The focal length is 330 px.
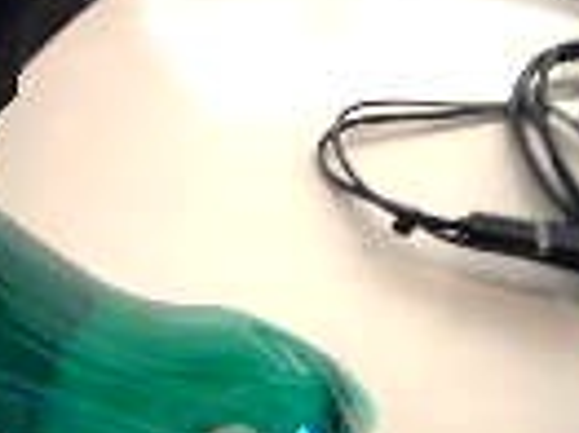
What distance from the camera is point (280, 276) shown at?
5.89 inches

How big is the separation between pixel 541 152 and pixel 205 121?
0.199m

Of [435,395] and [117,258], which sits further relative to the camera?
[117,258]

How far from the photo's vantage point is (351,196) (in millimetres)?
165

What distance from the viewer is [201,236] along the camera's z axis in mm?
171

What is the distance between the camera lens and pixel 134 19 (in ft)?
1.163

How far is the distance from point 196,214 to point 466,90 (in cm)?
17.3

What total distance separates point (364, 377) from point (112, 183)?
19.2 cm

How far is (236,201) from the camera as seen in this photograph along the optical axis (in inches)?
6.99

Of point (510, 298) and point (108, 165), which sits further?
point (108, 165)

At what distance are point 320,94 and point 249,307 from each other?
0.450 ft

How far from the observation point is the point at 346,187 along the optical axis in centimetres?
16.1

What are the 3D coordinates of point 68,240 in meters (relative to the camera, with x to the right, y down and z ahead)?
(-0.142, 0.009, 0.193)

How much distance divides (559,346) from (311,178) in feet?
0.460

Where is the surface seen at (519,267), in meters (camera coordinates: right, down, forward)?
(0.102, 0.018, 0.128)

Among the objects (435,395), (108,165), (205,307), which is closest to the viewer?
(435,395)

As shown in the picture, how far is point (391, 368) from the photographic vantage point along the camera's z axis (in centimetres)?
11.7

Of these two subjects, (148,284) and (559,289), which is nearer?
(559,289)

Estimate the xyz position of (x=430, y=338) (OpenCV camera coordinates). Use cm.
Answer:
(5.7, 4.7, 12.0)

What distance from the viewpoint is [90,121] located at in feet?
0.838

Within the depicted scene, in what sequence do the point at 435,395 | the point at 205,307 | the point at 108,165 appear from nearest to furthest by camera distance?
the point at 435,395 < the point at 205,307 < the point at 108,165

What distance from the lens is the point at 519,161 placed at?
0.513 ft
